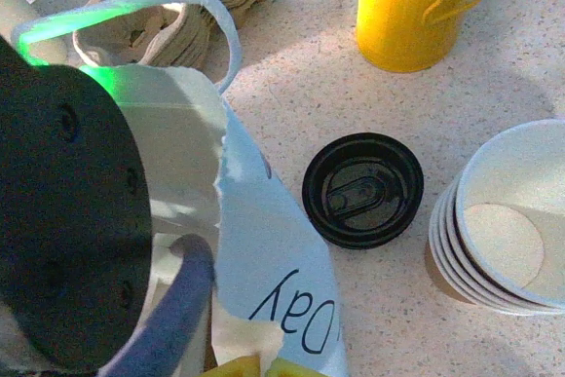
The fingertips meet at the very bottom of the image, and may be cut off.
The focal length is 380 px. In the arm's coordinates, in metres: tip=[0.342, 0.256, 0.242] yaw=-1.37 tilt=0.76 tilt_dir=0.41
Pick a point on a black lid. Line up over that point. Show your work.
Black lid: at (364, 180)
Spot straight below the gripper: (315, 351)
Gap right in the image ≈ 0.049 m
Gap up in the image ≈ 0.133 m
Image right, in the arm's axes = (cos(yaw), sin(yaw)) = (cos(-1.37), sin(-1.37)) = (0.199, -0.980)
Image up, in the arm's axes = (-sin(yaw), cos(yaw)) = (0.980, 0.199)
Move = gap right × image right + gap up × image up = 0.049 × (0.199, -0.980) + 0.133 × (0.980, 0.199) = (0.140, -0.022) m
Goal = tip + move = (0.342, 0.256) + (0.140, -0.022) = (0.482, 0.234) m
Distance to move = √(0.140² + (-0.022)²) = 0.142 m
Lined up already (within 0.02 m)? 0.142 ≥ 0.02, so no
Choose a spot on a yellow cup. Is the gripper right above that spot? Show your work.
Yellow cup: at (405, 32)
Spot straight below the gripper: (315, 351)
Gap right in the image ≈ 0.089 m
Gap up in the image ≈ 0.246 m
Image right, in the arm's axes = (cos(yaw), sin(yaw)) = (cos(-1.37), sin(-1.37)) = (0.199, -0.980)
Image up, in the arm's axes = (-sin(yaw), cos(yaw)) = (0.980, 0.199)
Move = gap right × image right + gap up × image up = 0.089 × (0.199, -0.980) + 0.246 × (0.980, 0.199) = (0.259, -0.038) m
Goal = tip + move = (0.342, 0.256) + (0.259, -0.038) = (0.601, 0.218) m
Distance to move = √(0.259² + (-0.038)²) = 0.262 m
Lined up (within 0.02 m)? 0.262 ≥ 0.02, so no
